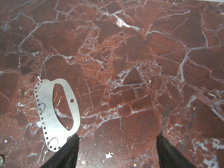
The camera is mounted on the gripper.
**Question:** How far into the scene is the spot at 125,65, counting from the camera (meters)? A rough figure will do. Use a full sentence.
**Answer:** From the lens, the spot at 125,65 is about 0.22 meters away.

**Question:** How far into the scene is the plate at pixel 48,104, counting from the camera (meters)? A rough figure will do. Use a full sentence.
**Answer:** From the lens, the plate at pixel 48,104 is about 0.22 meters away.

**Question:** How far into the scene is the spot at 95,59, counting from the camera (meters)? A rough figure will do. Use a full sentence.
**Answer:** From the lens, the spot at 95,59 is about 0.24 meters away.

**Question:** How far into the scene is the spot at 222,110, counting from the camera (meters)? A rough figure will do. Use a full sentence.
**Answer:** From the lens, the spot at 222,110 is about 0.18 meters away.

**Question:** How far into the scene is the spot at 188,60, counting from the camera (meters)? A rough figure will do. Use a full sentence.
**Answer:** From the lens, the spot at 188,60 is about 0.21 meters away.

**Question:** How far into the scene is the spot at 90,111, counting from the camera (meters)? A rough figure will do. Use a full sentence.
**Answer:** From the lens, the spot at 90,111 is about 0.21 meters away.

